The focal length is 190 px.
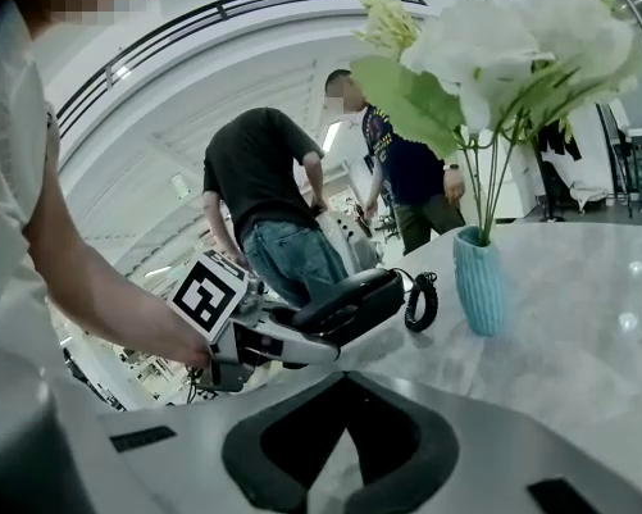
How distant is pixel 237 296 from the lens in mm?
177

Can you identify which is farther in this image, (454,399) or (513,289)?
(513,289)

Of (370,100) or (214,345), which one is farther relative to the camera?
(214,345)

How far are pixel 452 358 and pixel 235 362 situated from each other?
234 millimetres

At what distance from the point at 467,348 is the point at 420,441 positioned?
187 mm

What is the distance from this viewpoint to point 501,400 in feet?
0.306

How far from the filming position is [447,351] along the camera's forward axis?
0.176 metres

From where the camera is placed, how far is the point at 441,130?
7.4cm

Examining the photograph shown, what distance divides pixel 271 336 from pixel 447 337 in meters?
0.206

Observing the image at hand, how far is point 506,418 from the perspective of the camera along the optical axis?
86mm

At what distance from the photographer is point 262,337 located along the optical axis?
0.613ft

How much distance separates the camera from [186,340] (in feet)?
0.643

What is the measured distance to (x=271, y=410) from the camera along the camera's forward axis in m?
0.063

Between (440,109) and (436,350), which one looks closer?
(440,109)

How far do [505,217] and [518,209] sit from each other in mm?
253

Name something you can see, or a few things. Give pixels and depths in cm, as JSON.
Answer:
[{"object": "handset", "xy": [350, 303], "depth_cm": 20.4}, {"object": "teal vase", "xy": [478, 280], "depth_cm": 14.4}]

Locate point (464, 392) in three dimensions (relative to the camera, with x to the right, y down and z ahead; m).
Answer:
(0.128, 0.124, 0.123)

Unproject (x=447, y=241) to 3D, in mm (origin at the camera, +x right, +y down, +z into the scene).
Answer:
(339, -47, 455)
